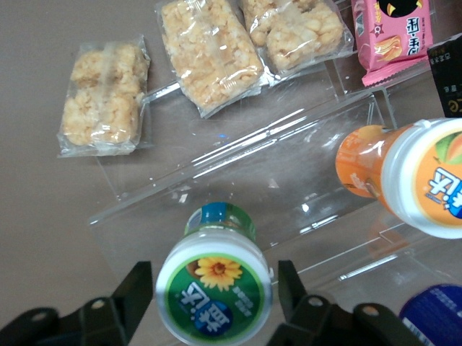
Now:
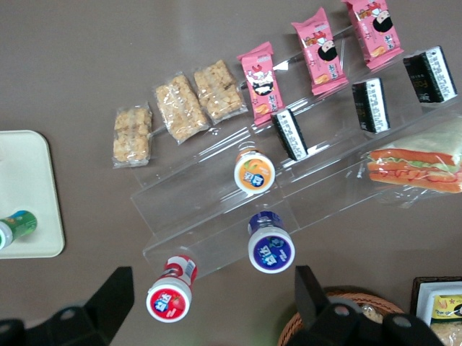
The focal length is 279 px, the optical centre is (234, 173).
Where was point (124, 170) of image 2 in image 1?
[85, 165]
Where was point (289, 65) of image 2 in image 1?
out of view
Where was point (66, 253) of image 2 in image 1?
out of view
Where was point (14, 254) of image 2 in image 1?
out of view
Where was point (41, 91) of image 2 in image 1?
out of view
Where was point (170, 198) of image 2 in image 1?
[171, 225]
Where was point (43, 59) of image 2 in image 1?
out of view
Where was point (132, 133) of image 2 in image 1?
[106, 87]
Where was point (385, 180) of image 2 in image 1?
out of view
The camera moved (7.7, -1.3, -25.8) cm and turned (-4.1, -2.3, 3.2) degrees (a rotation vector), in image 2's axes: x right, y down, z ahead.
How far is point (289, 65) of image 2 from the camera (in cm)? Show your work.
Match in image 1: out of view, so can't triangulate
Estimated depth ≈ 50.4 cm
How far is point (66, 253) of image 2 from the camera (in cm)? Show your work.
Match in image 1: out of view, so can't triangulate
Estimated depth ≈ 59.0 cm
